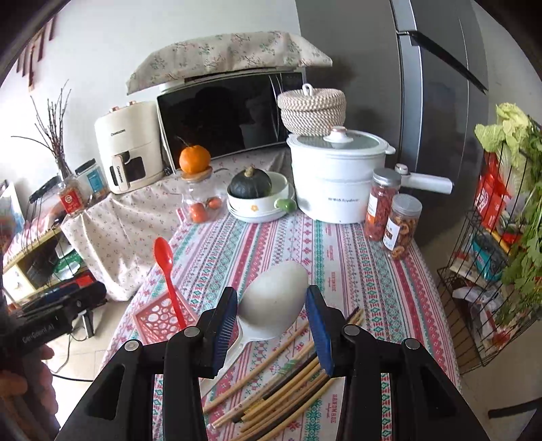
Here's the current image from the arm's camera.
(1) If the basket located at (309, 112) were picked up and set down at the red spoon located at (162, 250), which way would it have moved across the image: left or right?
Solution: left
(2) Horizontal position check: is the red spoon located at (162, 250) right or left of the white pot located at (332, 173) in the image?
Solution: left
(3) Against the white spoon located at (271, 302) as a reference, what is the depth of the red spoon located at (162, 250) relative to the camera? Answer farther or closer.
Solution: farther
(4) Is the dark squash located at (253, 183) too wide to fit between the fingers when they open to 70 mm? (Y/N)
Solution: Y
(5) Given that the red spoon located at (162, 250) won't move, must the dark squash located at (253, 183) go left or right to reach it?
Solution: left
(6) To place the white spoon located at (271, 302) at the red spoon located at (162, 250), which direction across the image would it travel, left or right?
Solution: left
(7) which way does the dark squash located at (253, 183) move in the image to get to the white spoon located at (271, 302), up or down?
Solution: down
(8) Does sliding the white pot located at (332, 173) across to the white spoon located at (271, 302) bring it closer to the camera or take it farther from the camera?
Solution: closer
